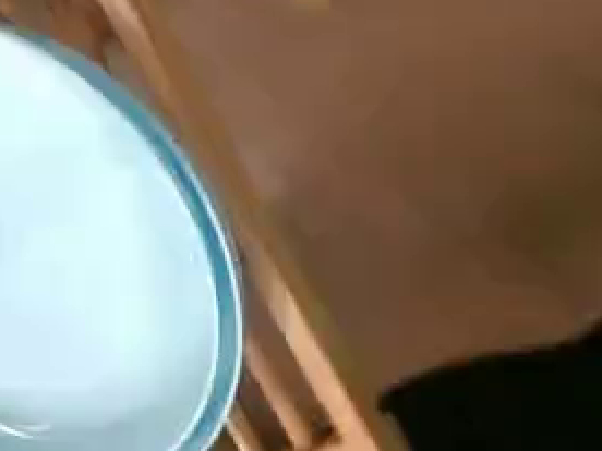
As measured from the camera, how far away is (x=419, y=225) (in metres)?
0.63

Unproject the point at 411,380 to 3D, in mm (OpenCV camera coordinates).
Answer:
(106, 149, 806)

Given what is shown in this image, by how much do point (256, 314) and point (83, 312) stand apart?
67mm

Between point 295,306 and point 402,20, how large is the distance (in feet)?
0.81

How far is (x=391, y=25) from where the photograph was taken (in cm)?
48.4

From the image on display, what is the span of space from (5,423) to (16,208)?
9.3cm

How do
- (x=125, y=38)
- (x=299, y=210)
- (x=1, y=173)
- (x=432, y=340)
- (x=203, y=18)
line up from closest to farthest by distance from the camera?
(x=125, y=38)
(x=1, y=173)
(x=203, y=18)
(x=299, y=210)
(x=432, y=340)

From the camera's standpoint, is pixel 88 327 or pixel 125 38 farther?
pixel 88 327

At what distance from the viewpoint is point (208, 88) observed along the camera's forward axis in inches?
20.05

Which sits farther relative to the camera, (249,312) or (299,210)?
(299,210)

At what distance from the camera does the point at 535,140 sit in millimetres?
567

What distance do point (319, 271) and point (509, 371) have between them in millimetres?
236

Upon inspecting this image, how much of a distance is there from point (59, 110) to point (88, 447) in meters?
0.13

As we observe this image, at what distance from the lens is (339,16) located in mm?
476

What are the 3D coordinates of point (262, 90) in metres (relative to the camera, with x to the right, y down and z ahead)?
(-0.023, -0.081, 0.514)

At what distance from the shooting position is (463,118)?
54.5cm

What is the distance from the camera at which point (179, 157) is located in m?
0.27

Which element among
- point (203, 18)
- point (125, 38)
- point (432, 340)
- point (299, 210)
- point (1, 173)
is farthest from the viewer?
point (432, 340)

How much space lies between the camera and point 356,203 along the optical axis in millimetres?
601

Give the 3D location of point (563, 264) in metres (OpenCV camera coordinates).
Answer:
(0.211, 0.032, 0.678)

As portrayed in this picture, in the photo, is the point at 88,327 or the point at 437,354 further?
the point at 437,354

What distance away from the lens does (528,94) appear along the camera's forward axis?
0.54 meters

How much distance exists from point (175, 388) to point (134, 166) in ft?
0.26
